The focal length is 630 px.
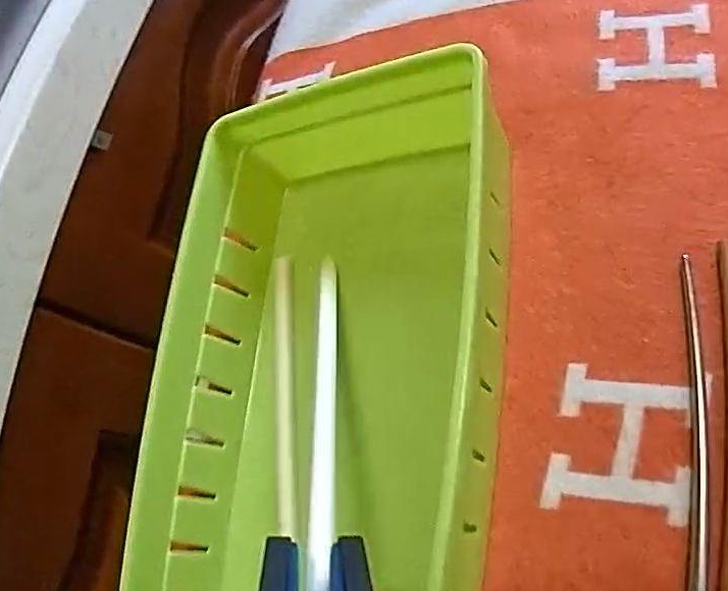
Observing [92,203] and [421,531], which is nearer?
[421,531]

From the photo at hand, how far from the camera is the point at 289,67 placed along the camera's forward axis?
0.31m

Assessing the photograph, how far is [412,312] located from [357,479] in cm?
6.1

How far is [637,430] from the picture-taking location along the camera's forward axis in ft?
0.55

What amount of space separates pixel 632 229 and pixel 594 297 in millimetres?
27

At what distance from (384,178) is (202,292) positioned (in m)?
0.08

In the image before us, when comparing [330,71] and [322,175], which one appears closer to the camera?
[322,175]

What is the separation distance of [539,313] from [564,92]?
90mm

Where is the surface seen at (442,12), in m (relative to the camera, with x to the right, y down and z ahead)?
(0.038, -0.134, 0.272)

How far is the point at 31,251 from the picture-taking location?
0.26 m

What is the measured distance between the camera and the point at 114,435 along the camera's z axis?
1.041 feet

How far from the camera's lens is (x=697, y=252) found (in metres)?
0.18

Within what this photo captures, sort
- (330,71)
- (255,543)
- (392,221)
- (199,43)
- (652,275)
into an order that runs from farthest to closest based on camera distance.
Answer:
1. (199,43)
2. (330,71)
3. (392,221)
4. (255,543)
5. (652,275)

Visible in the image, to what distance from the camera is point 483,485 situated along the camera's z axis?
0.17 m

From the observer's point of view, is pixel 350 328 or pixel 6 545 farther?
pixel 6 545

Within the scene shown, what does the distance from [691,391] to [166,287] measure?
28.4 cm

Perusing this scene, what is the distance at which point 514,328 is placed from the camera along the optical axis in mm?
200

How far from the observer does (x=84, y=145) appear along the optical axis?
279 millimetres

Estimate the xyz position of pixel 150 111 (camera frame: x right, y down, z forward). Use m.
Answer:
(-0.121, -0.110, 0.338)

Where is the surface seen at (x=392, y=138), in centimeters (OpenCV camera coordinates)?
(1.1, -6.1, 23.7)

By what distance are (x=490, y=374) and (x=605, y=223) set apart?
67mm

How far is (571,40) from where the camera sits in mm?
229

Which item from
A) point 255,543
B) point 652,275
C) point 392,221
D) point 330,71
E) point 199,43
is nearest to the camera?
point 652,275
